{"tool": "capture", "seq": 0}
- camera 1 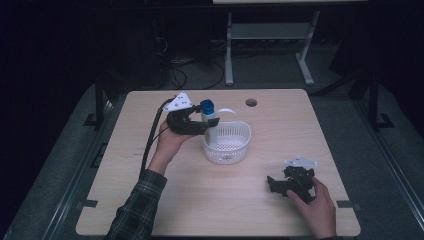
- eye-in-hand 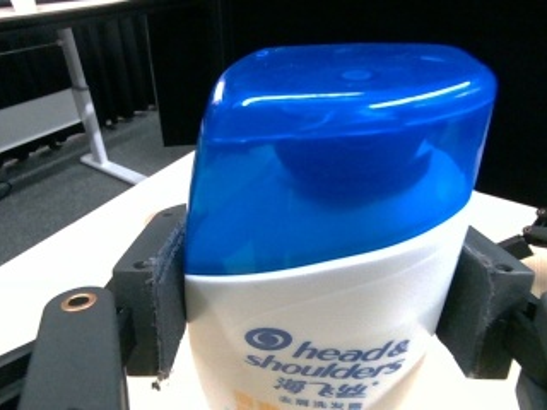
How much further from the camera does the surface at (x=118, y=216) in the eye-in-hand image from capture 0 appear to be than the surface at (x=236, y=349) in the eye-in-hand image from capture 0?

34.5 cm

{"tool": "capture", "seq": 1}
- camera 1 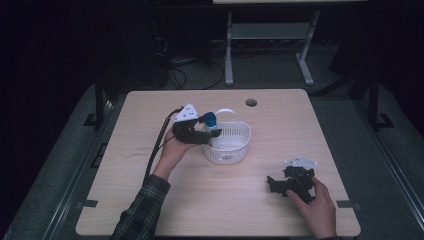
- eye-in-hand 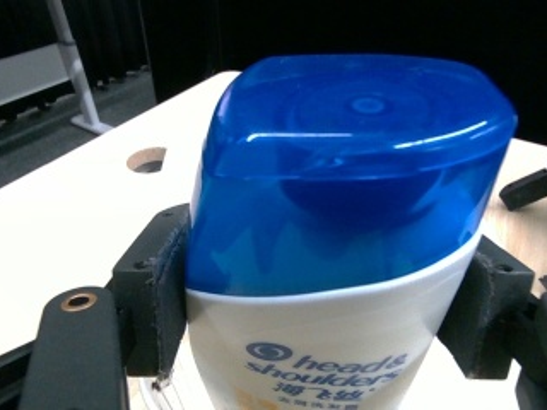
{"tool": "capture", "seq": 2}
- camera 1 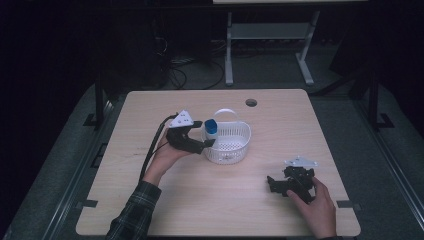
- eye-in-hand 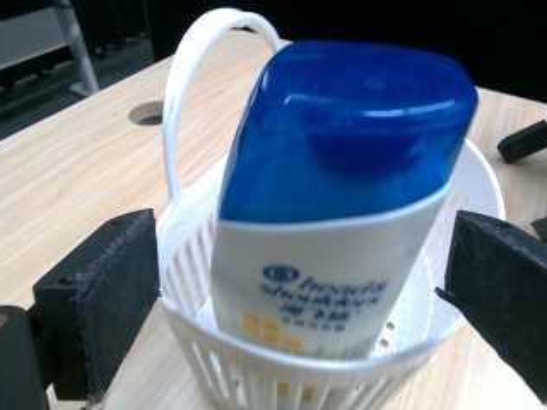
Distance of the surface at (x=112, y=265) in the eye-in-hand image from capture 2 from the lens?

7.0 cm

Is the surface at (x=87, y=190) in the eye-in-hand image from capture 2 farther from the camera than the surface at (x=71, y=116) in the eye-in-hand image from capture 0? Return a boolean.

false

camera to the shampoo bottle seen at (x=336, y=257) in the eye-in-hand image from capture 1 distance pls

6.3 cm

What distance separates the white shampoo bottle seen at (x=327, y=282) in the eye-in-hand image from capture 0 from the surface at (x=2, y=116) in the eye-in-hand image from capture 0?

168.9 cm

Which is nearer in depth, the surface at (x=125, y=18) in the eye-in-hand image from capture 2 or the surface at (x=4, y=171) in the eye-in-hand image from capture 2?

the surface at (x=4, y=171) in the eye-in-hand image from capture 2

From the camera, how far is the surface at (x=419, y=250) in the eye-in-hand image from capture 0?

6.5 cm

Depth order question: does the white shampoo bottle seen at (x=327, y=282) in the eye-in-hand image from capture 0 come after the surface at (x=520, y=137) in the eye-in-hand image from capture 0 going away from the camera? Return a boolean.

false

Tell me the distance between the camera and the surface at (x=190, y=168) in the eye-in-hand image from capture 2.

31.7 cm

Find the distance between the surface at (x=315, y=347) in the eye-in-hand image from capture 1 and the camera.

7.0 cm

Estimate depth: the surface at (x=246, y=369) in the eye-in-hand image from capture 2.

11.3 cm

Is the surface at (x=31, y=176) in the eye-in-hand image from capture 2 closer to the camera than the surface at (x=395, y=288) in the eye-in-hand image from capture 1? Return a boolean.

false

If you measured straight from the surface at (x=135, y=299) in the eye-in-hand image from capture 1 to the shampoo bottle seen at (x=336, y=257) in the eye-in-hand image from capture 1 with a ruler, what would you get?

3.8 cm

